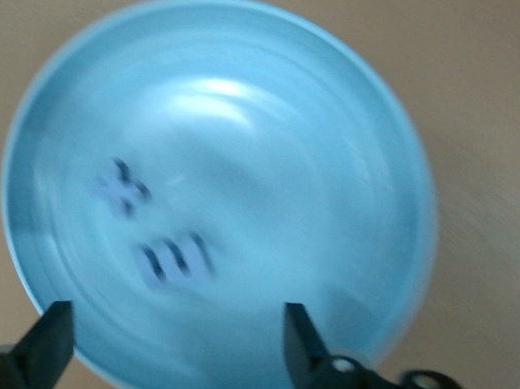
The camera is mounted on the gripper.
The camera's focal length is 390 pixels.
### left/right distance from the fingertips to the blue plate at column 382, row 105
right by 8.3 cm

